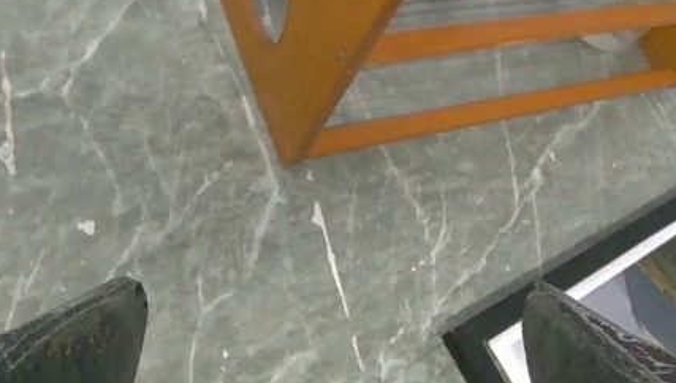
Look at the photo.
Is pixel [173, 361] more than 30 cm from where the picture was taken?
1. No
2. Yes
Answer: 2
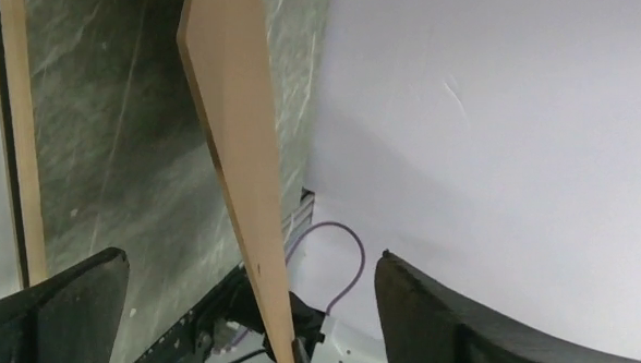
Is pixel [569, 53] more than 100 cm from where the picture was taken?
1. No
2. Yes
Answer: 1
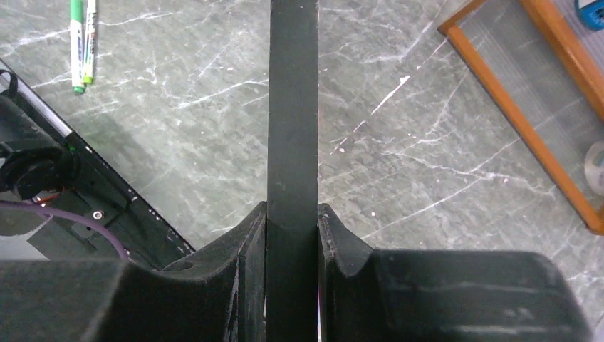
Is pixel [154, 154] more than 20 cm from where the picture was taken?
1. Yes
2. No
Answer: 1
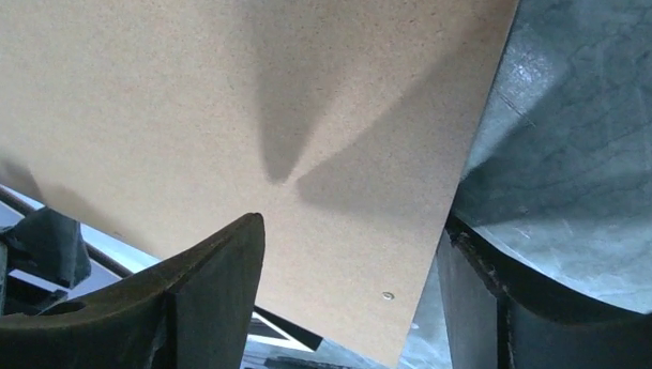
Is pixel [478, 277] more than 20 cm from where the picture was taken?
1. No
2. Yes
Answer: 1
